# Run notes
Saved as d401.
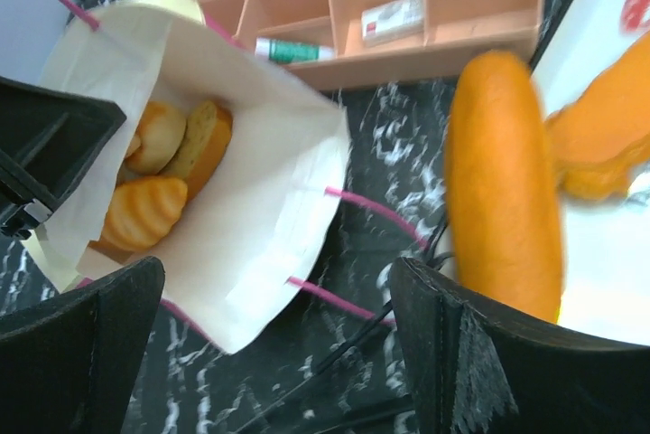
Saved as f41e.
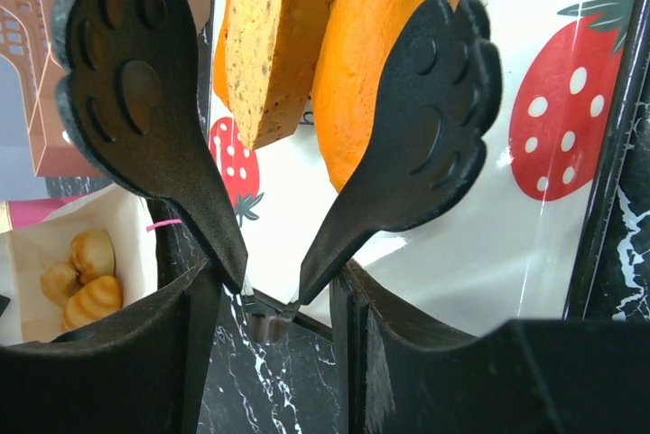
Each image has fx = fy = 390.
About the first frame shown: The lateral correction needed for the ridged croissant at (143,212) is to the left.
